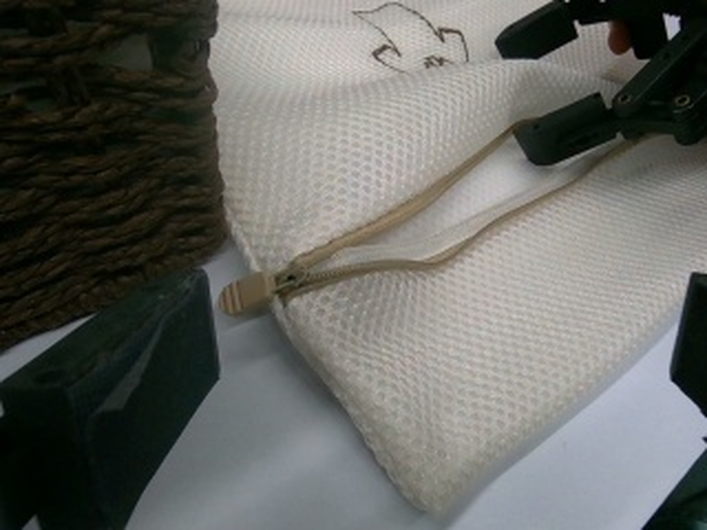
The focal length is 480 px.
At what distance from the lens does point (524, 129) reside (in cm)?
20.8

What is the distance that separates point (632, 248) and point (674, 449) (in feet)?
0.268

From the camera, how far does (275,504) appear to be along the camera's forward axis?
0.126 m

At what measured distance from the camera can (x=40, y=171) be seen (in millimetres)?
108

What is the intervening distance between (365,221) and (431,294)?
0.111 feet

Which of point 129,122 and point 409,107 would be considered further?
point 409,107

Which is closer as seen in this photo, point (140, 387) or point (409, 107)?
point (140, 387)

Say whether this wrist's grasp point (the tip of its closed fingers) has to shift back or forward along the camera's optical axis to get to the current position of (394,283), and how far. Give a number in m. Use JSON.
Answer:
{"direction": "forward", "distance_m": 0.047}

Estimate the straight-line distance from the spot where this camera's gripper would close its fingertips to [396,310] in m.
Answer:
0.045

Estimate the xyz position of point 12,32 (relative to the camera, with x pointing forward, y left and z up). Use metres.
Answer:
(0.088, 0.058, 0.040)

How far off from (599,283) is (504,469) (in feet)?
0.278

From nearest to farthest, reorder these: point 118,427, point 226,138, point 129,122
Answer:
point 118,427
point 129,122
point 226,138

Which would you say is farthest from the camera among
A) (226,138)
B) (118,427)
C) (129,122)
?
(226,138)

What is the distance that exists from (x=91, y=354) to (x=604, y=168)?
22.4 centimetres

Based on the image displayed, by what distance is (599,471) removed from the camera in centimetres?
14.3

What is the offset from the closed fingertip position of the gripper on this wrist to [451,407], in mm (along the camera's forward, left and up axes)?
(29, -9, -35)

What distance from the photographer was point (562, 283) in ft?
0.580

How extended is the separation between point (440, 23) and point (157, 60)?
208mm

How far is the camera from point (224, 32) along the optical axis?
0.227m

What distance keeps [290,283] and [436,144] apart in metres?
0.083

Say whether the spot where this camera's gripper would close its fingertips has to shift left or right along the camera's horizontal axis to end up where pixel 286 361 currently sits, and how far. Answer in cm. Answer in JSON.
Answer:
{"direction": "left", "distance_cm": 4.1}

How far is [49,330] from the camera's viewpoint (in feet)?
0.466

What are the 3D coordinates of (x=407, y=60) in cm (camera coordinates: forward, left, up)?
(24.2, -2.8, 10.4)

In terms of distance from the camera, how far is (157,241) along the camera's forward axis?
0.142 metres

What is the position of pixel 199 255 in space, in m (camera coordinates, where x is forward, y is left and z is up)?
(0.157, 0.048, 0.003)

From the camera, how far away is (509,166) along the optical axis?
20.9cm
